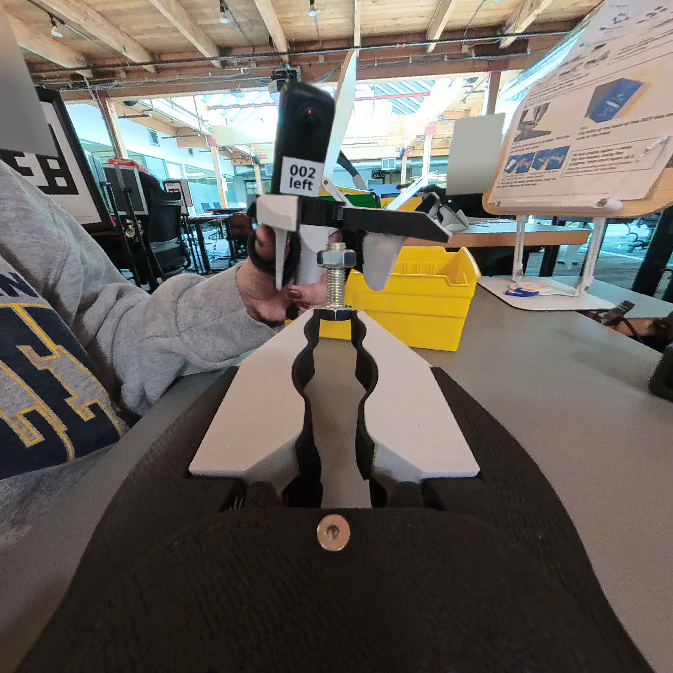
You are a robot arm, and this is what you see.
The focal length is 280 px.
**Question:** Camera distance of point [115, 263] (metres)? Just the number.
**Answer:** 2.101

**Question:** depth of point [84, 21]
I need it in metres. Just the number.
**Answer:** 3.592

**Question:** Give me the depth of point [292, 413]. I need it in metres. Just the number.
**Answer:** 0.078

